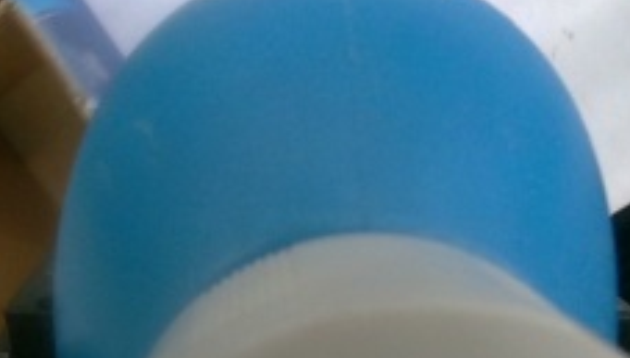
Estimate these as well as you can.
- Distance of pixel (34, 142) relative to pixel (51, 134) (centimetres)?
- 1.3 centimetres.
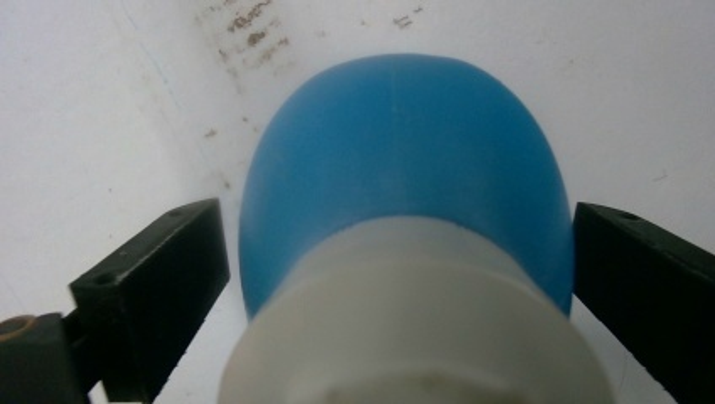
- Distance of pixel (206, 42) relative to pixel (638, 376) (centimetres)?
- 32.9 centimetres.
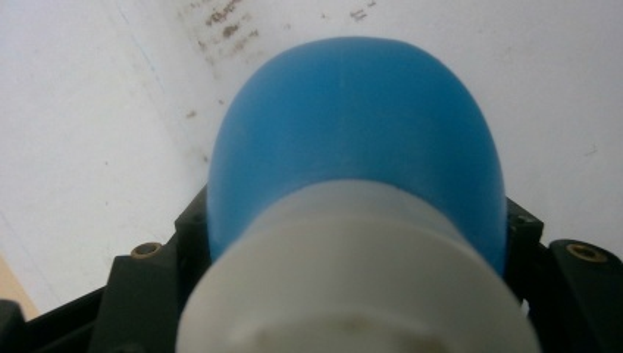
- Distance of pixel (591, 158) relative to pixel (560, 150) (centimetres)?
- 1.8 centimetres.
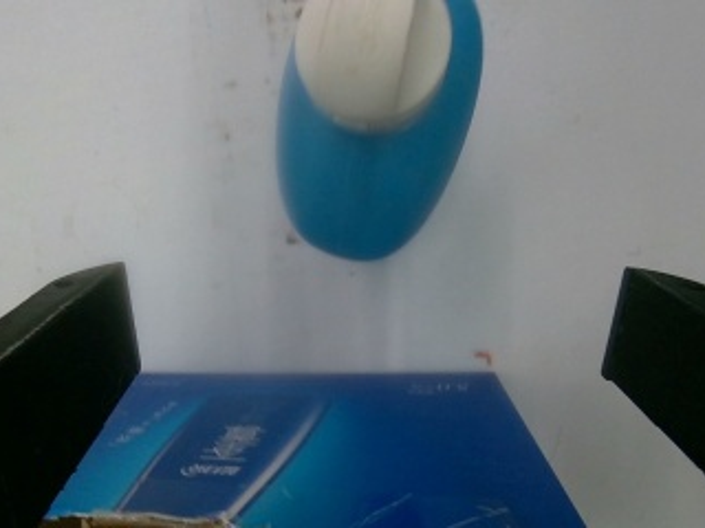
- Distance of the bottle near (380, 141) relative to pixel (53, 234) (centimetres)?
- 29.1 centimetres.
